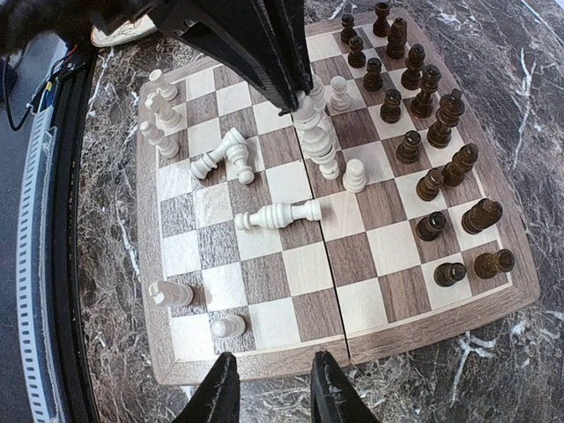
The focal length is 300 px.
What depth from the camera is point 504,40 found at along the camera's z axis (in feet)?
0.769

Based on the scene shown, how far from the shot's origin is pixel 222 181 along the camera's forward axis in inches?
8.85

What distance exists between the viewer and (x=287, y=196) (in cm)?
21.0

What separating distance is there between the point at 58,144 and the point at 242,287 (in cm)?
32.6

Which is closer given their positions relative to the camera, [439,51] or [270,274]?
[270,274]

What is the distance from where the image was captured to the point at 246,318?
0.192 meters

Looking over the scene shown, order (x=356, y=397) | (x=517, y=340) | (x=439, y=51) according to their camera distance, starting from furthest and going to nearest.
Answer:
(x=439, y=51) → (x=517, y=340) → (x=356, y=397)

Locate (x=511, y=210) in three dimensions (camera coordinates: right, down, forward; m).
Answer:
(0.168, -0.002, 0.168)

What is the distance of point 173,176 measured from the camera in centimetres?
23.7

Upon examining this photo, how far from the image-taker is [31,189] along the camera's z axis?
0.313 m

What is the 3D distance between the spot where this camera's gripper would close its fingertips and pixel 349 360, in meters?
0.099

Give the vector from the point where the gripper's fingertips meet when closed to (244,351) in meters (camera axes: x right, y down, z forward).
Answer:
(-0.020, 0.040, 0.092)

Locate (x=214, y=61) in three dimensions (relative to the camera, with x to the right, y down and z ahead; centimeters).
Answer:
(-5.7, -14.7, 26.5)

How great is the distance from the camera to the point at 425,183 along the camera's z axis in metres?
0.171

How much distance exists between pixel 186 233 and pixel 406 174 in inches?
6.48

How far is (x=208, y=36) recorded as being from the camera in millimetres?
130

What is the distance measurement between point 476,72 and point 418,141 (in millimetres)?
156

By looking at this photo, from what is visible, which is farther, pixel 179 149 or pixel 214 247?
pixel 179 149

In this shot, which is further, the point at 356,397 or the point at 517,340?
the point at 517,340

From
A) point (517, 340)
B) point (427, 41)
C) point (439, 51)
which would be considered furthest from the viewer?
point (439, 51)

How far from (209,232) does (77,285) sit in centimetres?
17.2

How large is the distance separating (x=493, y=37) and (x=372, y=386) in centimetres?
37.2

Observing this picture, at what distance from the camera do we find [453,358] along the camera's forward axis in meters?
0.175

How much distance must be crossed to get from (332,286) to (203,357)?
10.2 centimetres

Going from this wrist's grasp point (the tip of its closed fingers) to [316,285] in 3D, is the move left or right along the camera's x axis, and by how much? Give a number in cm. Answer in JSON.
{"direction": "right", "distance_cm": 2.7}

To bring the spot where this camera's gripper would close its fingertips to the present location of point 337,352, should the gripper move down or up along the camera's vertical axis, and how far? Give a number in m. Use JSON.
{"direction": "down", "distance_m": 0.036}

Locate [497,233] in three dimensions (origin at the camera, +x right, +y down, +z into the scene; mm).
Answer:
(153, 14, 167)
